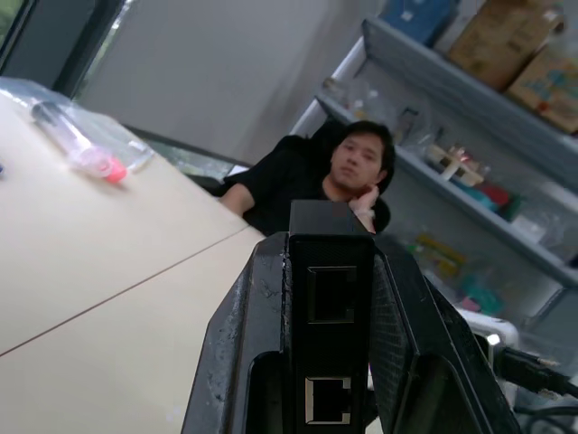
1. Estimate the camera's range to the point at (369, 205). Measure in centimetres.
105.7 centimetres
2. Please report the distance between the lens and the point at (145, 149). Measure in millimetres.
657 millimetres
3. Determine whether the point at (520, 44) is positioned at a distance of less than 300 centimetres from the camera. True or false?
true
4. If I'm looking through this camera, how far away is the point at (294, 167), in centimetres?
107.8 centimetres
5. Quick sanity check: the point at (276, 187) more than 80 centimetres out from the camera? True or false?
true
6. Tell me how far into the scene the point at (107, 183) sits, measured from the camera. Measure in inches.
19.0 inches
